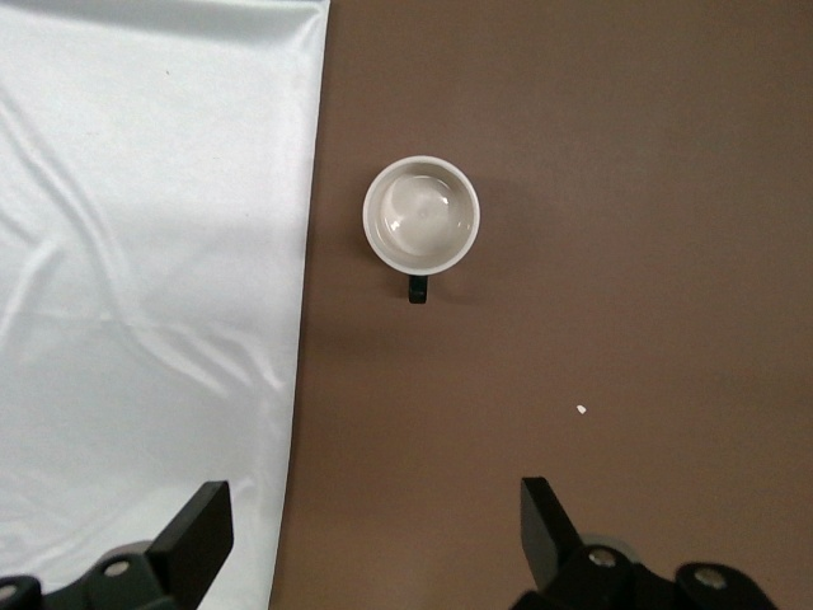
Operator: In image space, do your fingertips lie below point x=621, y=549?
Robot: No.
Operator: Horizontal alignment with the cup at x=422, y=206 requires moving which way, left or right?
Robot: Right.
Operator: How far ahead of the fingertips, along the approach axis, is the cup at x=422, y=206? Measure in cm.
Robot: 33.2 cm.
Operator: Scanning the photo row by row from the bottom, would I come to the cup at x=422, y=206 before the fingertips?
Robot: No.
